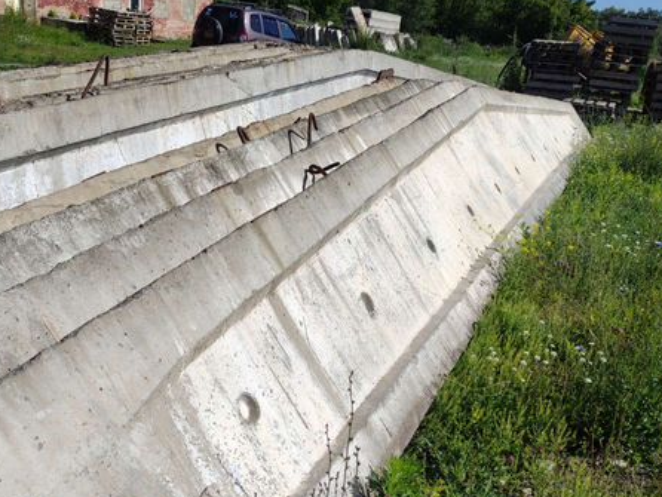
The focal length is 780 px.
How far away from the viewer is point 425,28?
67217mm

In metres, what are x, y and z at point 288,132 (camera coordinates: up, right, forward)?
(0.73, -0.27, 4.95)

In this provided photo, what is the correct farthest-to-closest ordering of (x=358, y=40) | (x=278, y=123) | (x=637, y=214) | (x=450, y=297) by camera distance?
(x=358, y=40), (x=637, y=214), (x=278, y=123), (x=450, y=297)

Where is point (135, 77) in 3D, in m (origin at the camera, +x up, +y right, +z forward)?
(1.55, -1.78, 7.05)

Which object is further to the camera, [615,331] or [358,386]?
[615,331]

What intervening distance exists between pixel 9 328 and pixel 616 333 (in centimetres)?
354

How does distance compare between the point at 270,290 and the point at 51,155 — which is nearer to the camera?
the point at 270,290

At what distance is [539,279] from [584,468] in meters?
2.12

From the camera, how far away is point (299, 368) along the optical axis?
300 centimetres

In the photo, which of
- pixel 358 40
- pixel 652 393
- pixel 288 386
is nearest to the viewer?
pixel 288 386

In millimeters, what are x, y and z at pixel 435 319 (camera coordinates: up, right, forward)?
(-392, 571, 4307)

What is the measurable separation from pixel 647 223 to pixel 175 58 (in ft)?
15.7

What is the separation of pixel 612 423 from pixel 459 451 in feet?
2.73

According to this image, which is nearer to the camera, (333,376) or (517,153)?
(333,376)

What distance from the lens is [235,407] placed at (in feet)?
8.48

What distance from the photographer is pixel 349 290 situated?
3.71 meters

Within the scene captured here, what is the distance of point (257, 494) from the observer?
249cm

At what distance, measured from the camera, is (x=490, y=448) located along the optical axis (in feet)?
11.3

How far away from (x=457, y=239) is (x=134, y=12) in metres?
22.4

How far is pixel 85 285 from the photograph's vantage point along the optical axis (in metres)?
2.49

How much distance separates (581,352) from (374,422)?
1532 millimetres

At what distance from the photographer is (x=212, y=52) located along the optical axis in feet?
29.4

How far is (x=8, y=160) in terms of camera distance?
169 inches
